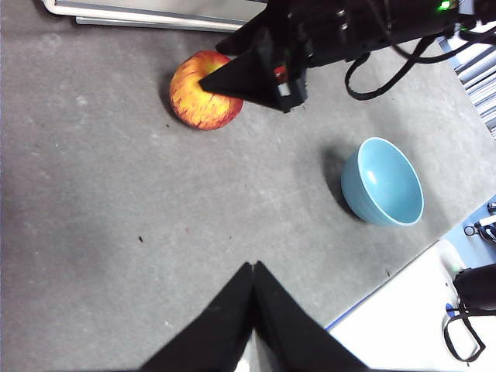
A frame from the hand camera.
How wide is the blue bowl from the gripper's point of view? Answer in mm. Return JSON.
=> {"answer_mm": 115}
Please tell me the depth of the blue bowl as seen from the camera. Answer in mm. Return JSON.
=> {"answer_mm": 508}
